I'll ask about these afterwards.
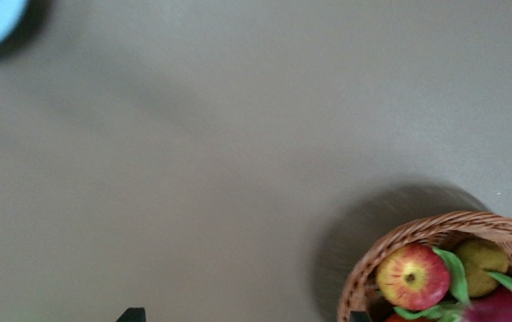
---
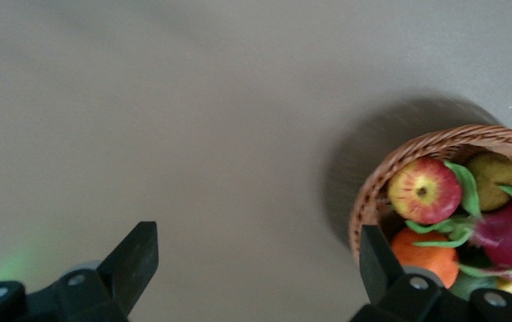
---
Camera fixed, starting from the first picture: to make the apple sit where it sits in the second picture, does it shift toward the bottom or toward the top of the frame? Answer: toward the top
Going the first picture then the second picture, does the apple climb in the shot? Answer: yes
